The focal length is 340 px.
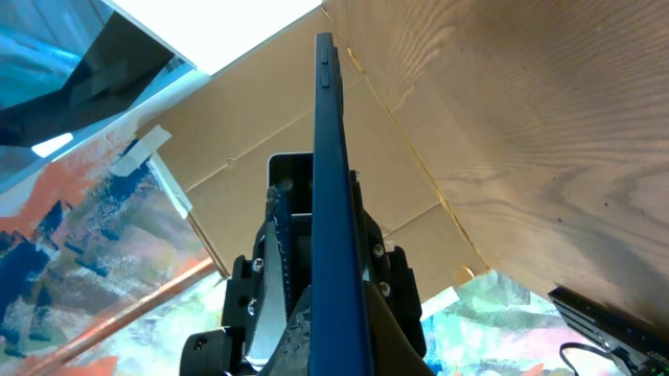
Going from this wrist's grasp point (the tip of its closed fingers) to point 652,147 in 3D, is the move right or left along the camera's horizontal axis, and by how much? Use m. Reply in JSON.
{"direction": "right", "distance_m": 0.216}

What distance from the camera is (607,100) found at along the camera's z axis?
23.6 centimetres

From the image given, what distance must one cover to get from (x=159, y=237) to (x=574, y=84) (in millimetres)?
934

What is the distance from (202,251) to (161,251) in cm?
11.1

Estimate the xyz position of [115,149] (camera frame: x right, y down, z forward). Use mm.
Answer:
(-569, -96, 888)

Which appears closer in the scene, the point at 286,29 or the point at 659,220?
the point at 659,220

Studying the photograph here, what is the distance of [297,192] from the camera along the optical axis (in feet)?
0.704

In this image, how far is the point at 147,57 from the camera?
31.58 inches

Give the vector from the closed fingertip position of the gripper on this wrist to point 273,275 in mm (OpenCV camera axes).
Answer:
(-21, -2, 30)

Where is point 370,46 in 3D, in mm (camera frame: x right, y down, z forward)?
(79, -283, 684)

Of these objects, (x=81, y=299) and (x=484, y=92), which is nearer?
(x=484, y=92)

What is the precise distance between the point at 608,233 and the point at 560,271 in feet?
0.575

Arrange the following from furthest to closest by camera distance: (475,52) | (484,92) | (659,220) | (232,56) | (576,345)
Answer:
(232,56), (576,345), (484,92), (475,52), (659,220)

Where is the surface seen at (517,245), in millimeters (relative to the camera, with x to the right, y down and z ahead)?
(318, 102, 574)

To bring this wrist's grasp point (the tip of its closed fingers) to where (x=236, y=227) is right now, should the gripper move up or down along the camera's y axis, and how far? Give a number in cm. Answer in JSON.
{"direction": "down", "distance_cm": 7.2}

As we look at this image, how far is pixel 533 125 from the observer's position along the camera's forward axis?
1.089 feet

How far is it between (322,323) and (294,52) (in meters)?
0.889

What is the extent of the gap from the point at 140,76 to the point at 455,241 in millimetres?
906

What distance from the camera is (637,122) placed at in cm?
22.5

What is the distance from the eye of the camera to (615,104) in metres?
0.233

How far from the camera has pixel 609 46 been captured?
21.1cm

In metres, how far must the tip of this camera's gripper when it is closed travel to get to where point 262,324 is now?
0.050

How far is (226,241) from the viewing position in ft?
2.913

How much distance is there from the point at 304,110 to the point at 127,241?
0.590 metres

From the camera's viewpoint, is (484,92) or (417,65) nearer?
(484,92)

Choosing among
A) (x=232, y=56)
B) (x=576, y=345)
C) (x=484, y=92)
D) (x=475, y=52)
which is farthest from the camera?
(x=232, y=56)

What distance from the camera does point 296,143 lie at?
0.875 meters
